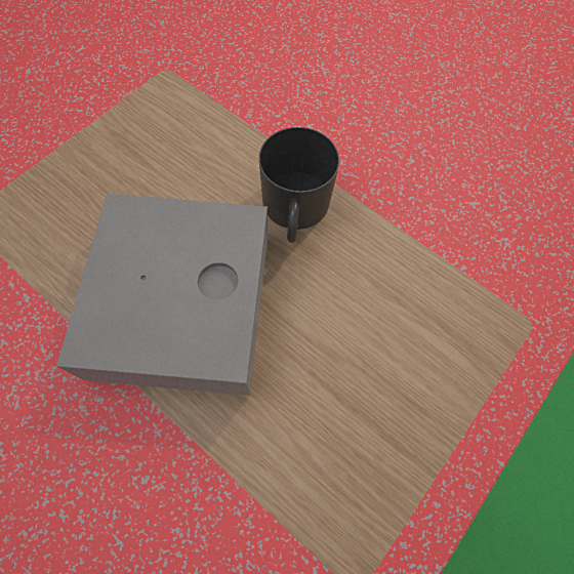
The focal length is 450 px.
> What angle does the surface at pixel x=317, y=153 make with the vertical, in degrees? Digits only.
2
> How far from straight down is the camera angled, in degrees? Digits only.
23
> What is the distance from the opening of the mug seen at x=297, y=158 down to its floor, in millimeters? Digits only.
72
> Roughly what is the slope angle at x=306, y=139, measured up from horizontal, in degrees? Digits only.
89
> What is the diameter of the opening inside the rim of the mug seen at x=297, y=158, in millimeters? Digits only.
81
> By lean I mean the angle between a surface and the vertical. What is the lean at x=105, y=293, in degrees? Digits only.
90
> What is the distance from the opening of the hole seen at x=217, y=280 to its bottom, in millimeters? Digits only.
8
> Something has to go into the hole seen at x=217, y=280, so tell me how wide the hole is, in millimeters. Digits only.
39
